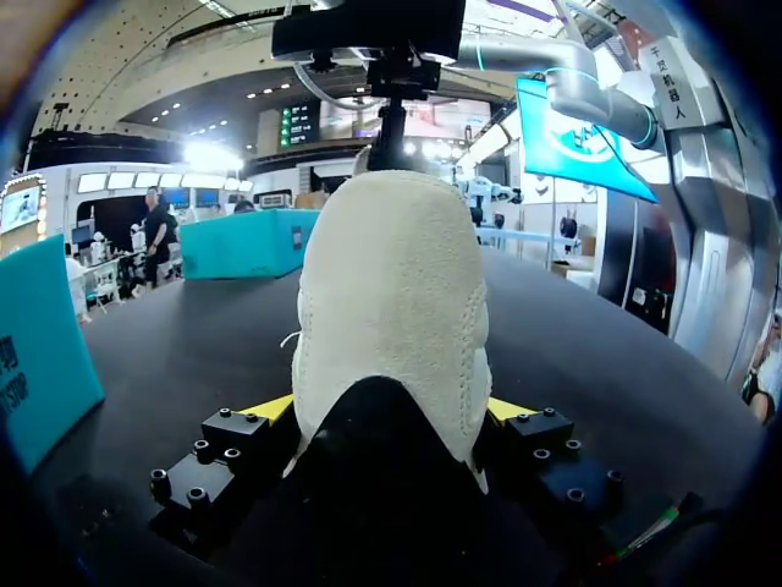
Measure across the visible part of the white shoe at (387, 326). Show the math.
Real size ≈ 6.4 cm
Opposite edges: (300, 321), (486, 332)
Size in the image = √((486 − 300)² + (332 − 321)²) = 186 px
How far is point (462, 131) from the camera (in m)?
4.864
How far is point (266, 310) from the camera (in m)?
0.321
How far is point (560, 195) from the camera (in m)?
3.022
